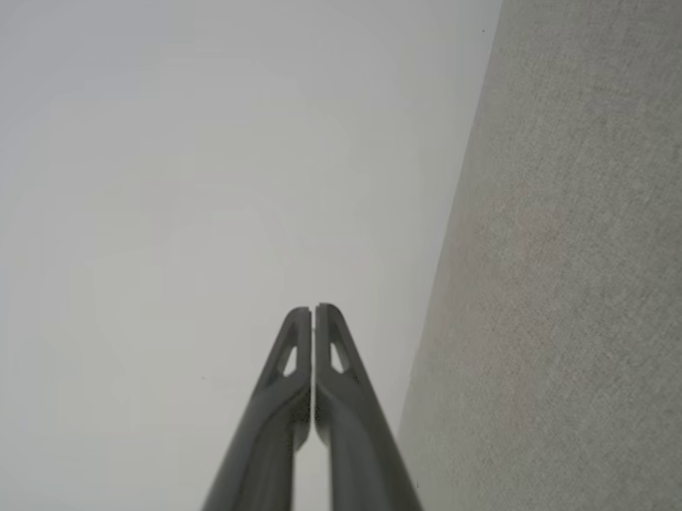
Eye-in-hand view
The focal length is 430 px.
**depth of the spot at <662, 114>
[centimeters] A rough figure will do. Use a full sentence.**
The distance between the lens and the spot at <662, 114> is 17 centimeters.

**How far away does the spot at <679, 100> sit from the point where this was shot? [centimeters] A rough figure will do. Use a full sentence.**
The distance from the camera to the spot at <679, 100> is 16 centimeters.

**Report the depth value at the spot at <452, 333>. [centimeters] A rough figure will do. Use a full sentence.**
The z-distance from the camera to the spot at <452, 333> is 38 centimeters.

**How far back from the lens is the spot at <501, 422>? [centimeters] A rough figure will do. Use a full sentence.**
In this image, the depth of the spot at <501, 422> is roughly 29 centimeters.

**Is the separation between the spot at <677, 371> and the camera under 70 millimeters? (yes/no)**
No.

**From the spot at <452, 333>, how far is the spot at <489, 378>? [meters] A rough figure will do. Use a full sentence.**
In the real scene, the spot at <452, 333> and the spot at <489, 378> are separated by 0.08 meters, point to point.

